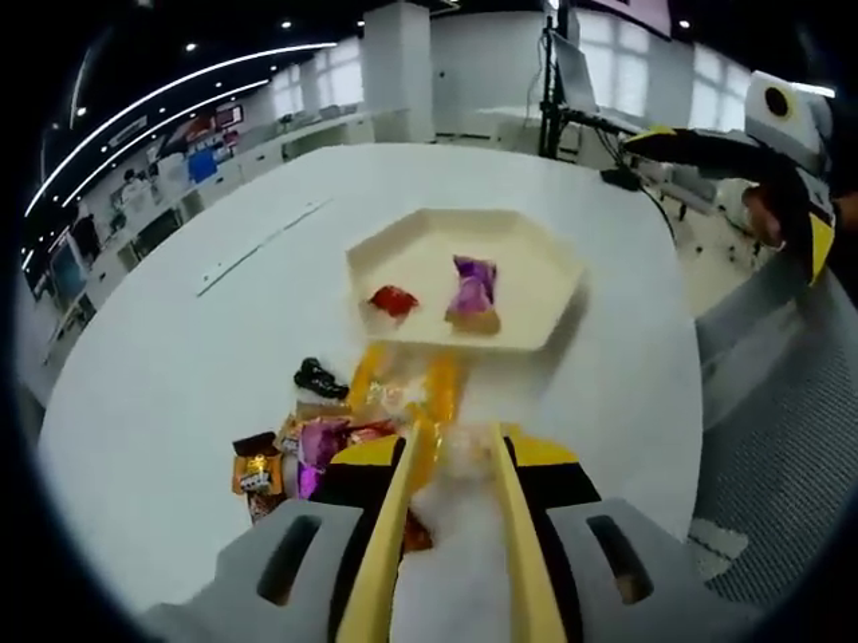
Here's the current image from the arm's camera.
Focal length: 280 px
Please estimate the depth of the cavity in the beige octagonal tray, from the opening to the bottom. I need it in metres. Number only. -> 0.028
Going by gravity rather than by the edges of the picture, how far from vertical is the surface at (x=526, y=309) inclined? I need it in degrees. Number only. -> 89
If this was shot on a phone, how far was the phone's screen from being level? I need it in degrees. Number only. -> 44
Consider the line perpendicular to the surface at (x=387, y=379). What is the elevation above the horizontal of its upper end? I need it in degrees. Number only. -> 84
